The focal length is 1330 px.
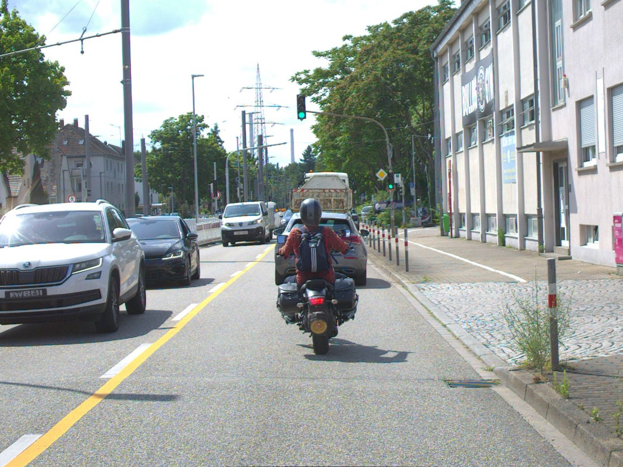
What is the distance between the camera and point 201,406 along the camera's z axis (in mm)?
10411

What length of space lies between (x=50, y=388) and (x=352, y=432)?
3.37m

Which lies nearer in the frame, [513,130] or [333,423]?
[333,423]

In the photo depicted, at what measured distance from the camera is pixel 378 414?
33.3 ft

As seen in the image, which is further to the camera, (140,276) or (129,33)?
(129,33)

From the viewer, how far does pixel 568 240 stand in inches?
1309

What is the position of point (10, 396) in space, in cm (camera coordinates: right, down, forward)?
(-251, 135, 1114)

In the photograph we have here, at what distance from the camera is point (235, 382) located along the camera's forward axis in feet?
38.8

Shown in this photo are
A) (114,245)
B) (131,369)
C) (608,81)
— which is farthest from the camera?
(608,81)

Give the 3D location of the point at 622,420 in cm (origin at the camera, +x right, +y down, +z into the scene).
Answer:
(205, 123, 881)

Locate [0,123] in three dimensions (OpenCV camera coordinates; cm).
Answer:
(-1411, -496, 6067)

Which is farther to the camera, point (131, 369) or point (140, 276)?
point (140, 276)

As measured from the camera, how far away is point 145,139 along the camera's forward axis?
44061 millimetres

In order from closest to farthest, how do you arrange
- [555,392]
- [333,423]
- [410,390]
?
[333,423] → [555,392] → [410,390]

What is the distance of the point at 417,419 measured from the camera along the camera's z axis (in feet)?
32.5

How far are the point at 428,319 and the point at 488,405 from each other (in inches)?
314

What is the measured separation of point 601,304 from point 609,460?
11395mm

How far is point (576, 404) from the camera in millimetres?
9724

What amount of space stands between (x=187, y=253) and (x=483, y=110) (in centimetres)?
2447

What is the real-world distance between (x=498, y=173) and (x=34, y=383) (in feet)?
115

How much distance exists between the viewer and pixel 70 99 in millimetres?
63313

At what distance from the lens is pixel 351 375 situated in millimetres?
12477

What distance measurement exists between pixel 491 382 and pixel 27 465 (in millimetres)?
5192
